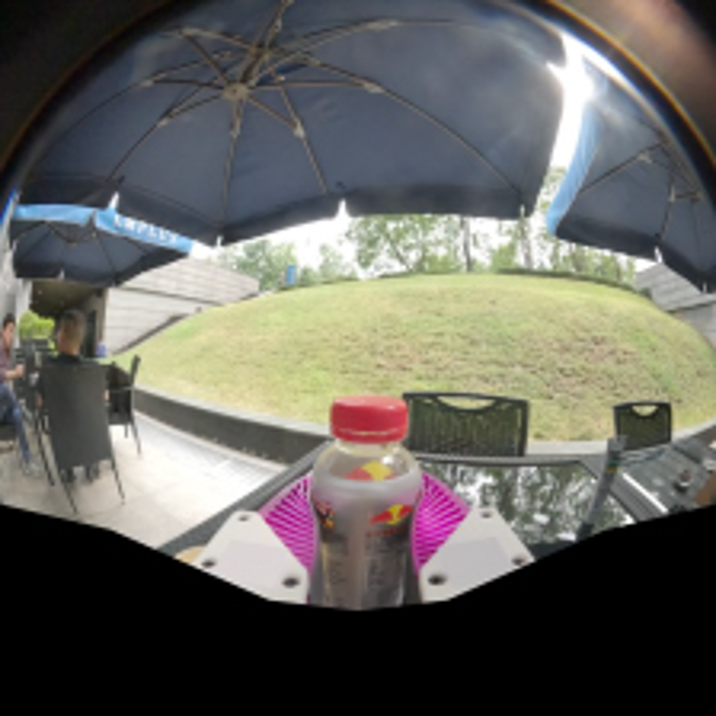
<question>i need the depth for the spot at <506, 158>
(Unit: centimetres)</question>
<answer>Looks like 115.3 centimetres.</answer>
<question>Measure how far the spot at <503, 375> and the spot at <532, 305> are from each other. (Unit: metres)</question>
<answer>My estimate is 1.608 metres.</answer>
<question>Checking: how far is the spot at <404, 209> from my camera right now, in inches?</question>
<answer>Depth: 64.4 inches.</answer>
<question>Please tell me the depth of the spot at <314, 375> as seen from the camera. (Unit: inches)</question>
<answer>Depth: 139.2 inches.</answer>
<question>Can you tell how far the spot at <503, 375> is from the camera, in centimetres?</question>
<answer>About 302.6 centimetres.</answer>
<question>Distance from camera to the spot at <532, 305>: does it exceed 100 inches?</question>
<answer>yes</answer>
